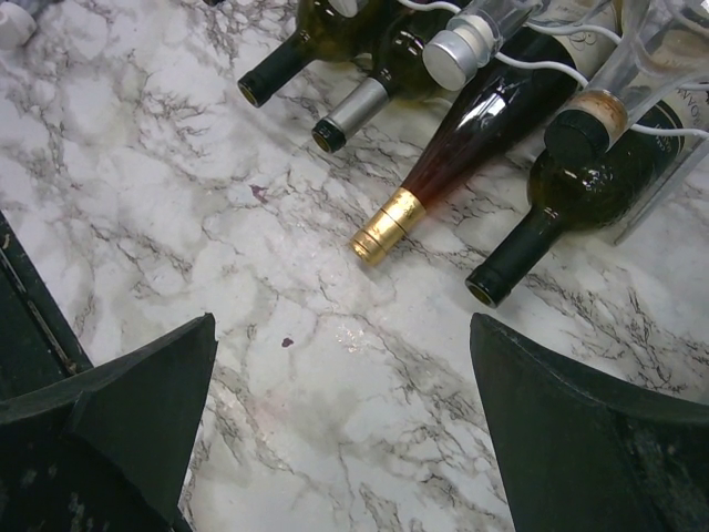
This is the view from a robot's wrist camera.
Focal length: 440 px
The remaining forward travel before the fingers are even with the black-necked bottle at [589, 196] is 5.6 in.
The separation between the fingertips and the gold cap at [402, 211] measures 8.1 in.
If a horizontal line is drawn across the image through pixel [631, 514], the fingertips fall above it.
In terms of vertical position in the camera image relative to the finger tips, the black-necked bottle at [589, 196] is further up.
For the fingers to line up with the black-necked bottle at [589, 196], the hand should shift 6.4 in to the right.
